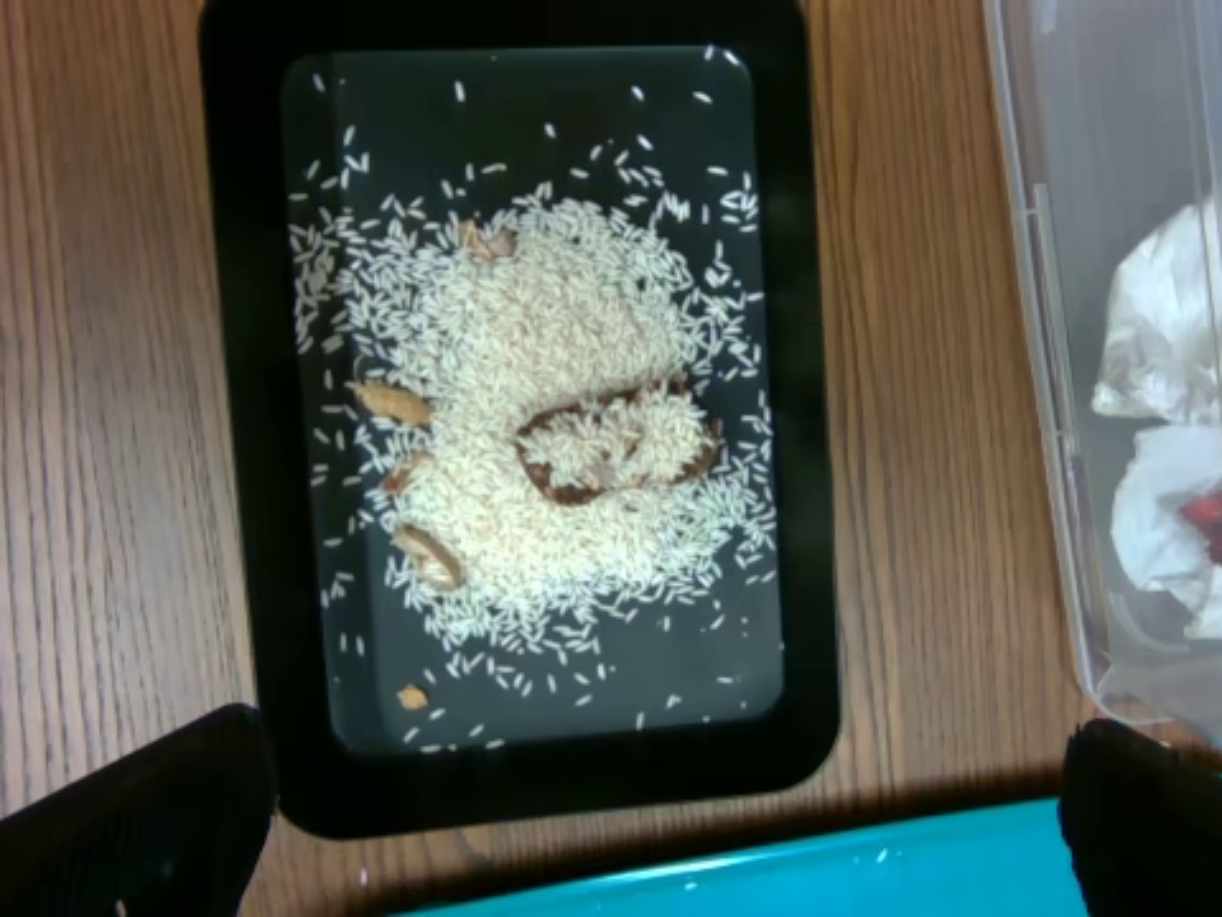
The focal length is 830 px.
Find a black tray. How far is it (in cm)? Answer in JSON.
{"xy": [576, 762], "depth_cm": 30.4}
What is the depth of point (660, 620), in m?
0.307
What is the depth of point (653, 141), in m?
0.298
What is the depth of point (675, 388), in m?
0.302
